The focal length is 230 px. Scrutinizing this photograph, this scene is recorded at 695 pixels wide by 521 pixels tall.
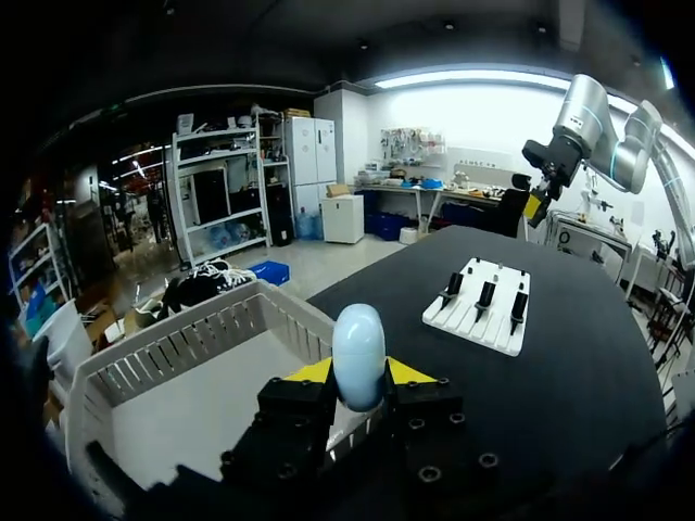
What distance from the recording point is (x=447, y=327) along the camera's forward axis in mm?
306

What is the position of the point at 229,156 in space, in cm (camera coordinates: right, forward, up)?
(-180.3, 241.5, 157.5)

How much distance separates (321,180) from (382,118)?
1.577 m

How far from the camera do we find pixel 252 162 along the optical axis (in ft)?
9.013

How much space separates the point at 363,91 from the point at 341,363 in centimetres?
456.8

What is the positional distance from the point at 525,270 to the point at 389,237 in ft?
8.845

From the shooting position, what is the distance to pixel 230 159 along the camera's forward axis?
259.8 cm

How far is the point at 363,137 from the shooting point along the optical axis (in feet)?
11.725

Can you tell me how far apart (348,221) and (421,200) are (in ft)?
3.997

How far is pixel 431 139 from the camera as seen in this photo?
9.611 feet

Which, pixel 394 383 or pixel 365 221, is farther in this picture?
pixel 365 221

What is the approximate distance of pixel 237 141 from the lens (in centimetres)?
239.1

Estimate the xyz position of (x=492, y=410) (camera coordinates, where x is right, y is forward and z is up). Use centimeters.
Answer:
(13.6, 18.1, -14.5)

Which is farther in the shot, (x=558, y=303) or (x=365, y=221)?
(x=365, y=221)

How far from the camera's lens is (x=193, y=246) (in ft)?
7.818

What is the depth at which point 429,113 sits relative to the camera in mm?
2791

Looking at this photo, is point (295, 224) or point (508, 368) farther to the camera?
point (295, 224)
